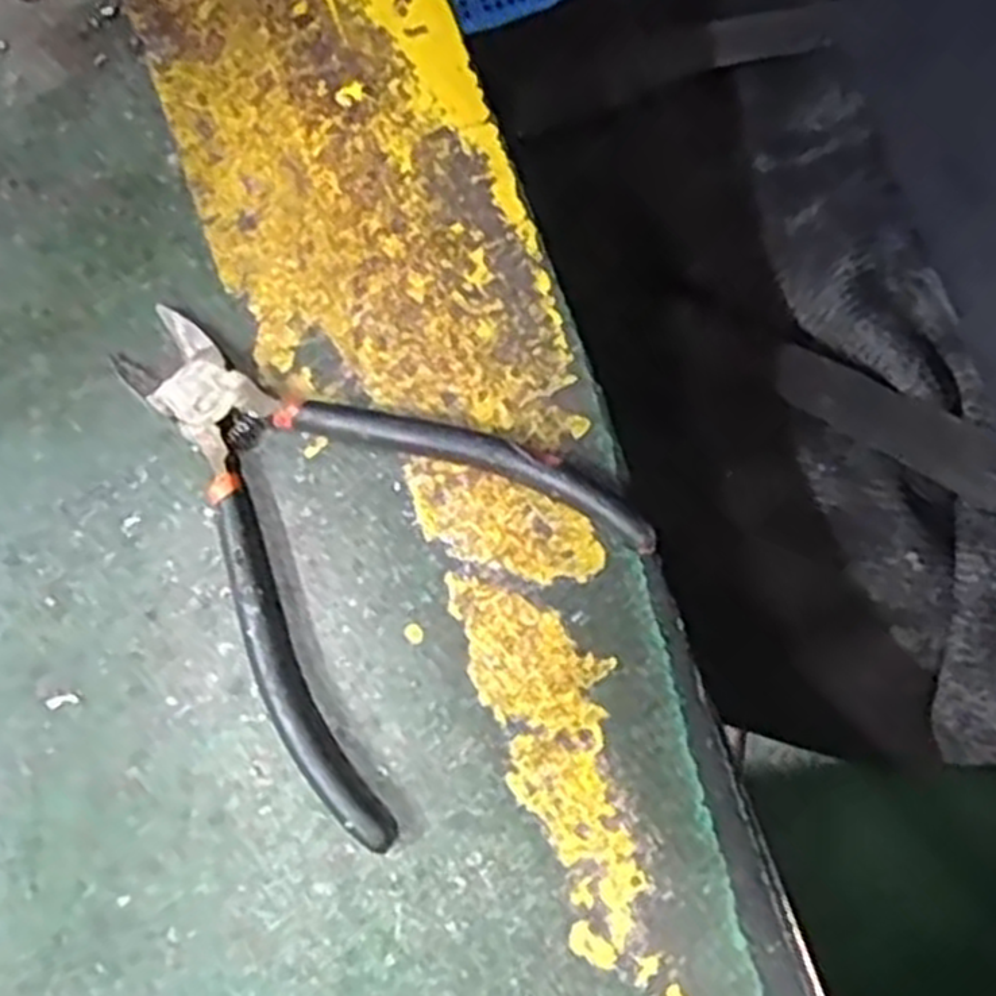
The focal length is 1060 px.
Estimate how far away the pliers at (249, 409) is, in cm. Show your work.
Edges: (158, 307), (385, 850)
True span parallel to the image plane ≈ 15.7 cm
Span in the image = √((385 - 158)² + (850 - 307)²) = 589 px
Distance = focal length · true span / span in the image = 1060 · 15.7 / 589 = 28.3 cm
